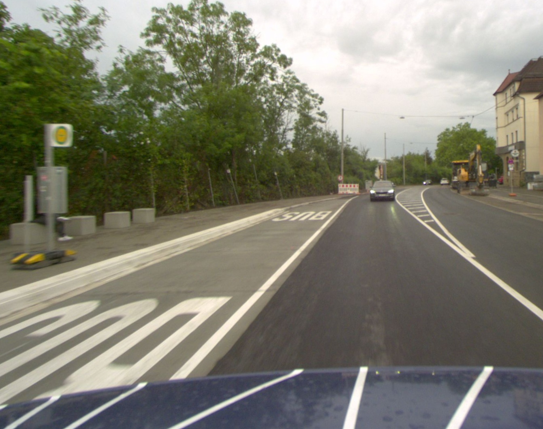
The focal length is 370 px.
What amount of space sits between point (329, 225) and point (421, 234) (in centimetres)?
410

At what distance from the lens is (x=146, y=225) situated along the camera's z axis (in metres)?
14.7

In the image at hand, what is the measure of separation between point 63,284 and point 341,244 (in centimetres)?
557

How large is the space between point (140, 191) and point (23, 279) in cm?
964

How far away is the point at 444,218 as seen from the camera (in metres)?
13.4

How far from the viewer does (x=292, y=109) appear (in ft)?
118

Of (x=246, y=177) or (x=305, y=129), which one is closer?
(x=246, y=177)

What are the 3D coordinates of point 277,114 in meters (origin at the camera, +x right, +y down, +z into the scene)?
(0.88, -9.41, 34.88)

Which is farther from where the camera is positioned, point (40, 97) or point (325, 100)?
point (325, 100)

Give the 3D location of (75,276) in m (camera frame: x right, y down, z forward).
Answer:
(-3.18, 1.01, 7.55)

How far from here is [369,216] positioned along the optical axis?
623 inches

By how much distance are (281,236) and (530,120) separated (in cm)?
4511

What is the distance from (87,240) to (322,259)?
7.03 metres

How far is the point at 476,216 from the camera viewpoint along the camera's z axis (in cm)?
1315

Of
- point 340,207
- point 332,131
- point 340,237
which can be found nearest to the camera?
point 340,237

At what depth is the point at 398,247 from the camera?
8.41 metres

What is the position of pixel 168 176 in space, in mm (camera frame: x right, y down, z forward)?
(-4397, -1826, 18598)

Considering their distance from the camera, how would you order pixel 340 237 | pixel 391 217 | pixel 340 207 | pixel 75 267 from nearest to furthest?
pixel 75 267, pixel 340 237, pixel 391 217, pixel 340 207

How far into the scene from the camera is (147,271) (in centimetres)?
827

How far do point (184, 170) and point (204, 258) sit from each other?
11.4m

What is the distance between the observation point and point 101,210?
49.7 ft

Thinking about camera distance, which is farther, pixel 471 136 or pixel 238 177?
pixel 471 136

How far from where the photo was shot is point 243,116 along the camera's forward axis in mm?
23302
